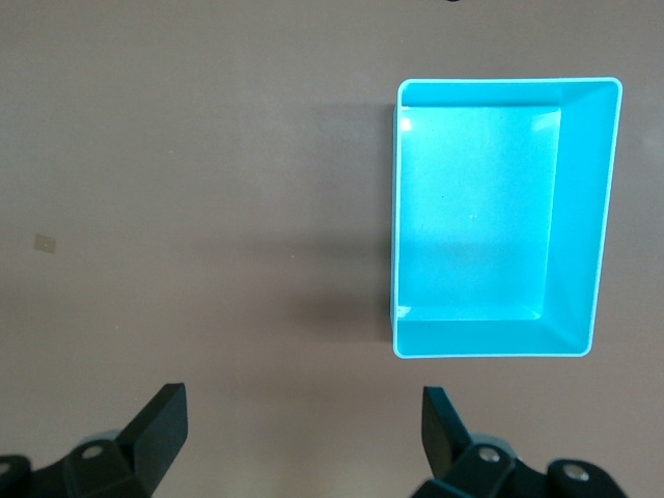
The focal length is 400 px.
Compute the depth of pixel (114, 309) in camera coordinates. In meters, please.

around 0.580 meters

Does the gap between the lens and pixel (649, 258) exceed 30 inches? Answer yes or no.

no

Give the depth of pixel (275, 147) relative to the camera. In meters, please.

around 0.540 meters

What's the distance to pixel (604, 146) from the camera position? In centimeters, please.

around 46.0 centimeters

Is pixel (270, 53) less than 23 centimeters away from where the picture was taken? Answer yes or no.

no

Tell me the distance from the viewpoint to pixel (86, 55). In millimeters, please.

around 521 millimeters

